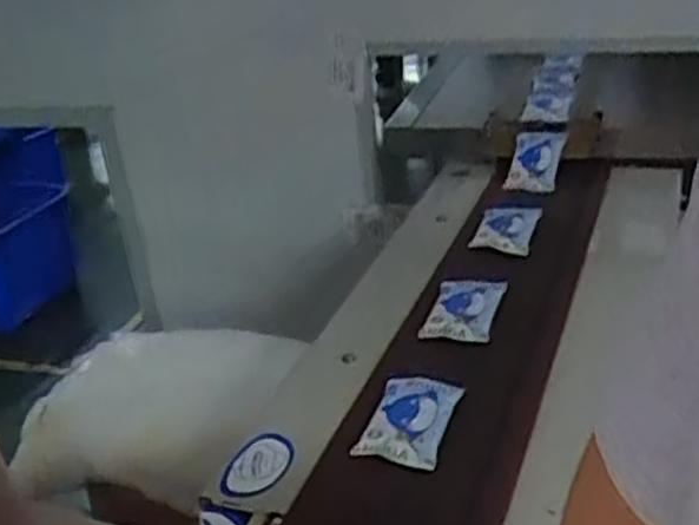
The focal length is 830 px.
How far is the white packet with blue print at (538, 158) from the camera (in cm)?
152.8
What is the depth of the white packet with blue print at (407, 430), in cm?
90.9
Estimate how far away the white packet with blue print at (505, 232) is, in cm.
132.1
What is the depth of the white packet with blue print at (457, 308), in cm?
110.7
